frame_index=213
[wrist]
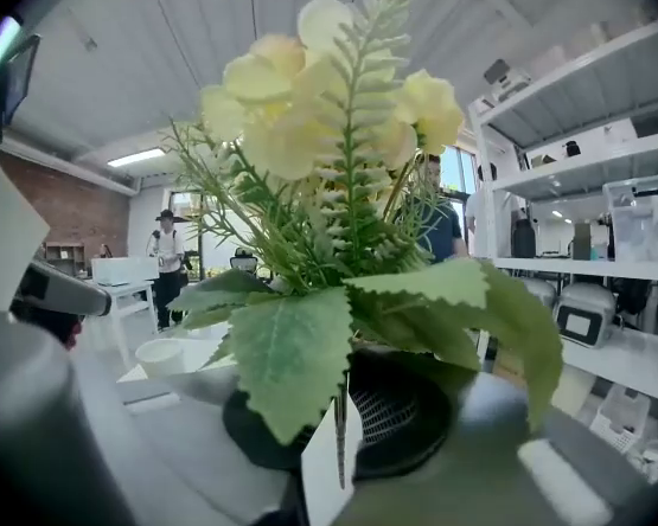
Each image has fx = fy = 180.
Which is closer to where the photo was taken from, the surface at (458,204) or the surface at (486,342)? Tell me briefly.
Going with the surface at (486,342).
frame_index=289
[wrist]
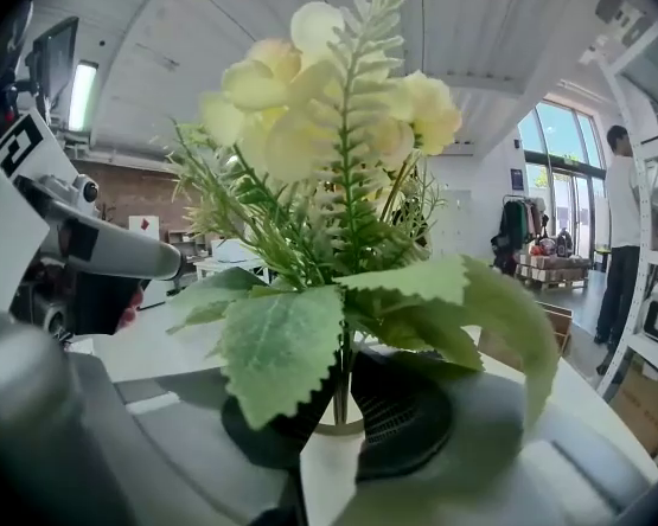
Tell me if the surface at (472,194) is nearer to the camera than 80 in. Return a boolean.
False
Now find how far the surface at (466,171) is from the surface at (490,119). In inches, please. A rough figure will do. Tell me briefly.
Close to 43 in.
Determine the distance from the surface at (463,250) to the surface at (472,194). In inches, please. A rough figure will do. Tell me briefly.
~45 in
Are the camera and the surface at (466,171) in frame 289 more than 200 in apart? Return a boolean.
False
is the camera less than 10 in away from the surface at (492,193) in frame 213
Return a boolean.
False
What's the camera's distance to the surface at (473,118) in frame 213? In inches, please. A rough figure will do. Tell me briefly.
It's roughly 27 in from the lens.
